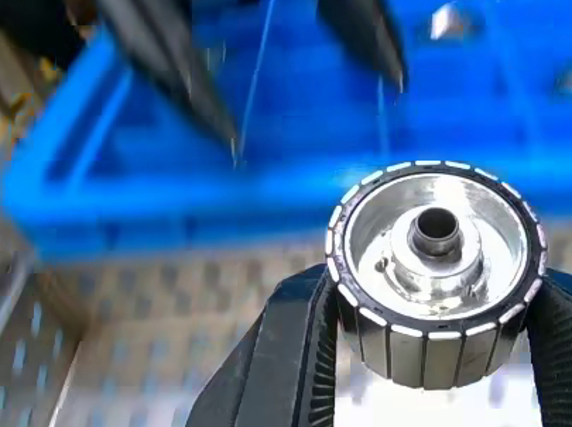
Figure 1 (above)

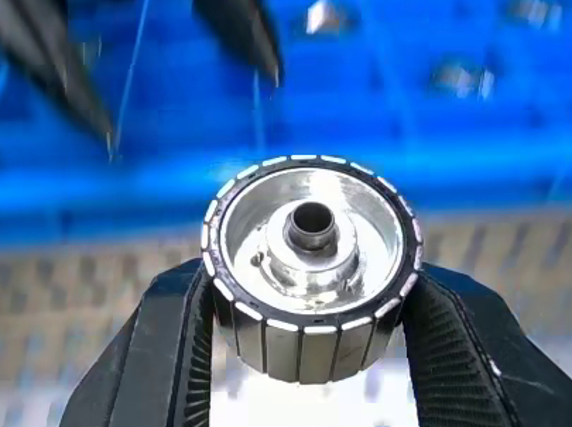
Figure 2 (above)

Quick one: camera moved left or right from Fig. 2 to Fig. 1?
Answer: left
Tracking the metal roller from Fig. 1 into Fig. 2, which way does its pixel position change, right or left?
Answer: left
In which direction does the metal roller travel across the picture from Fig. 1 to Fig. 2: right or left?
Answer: left
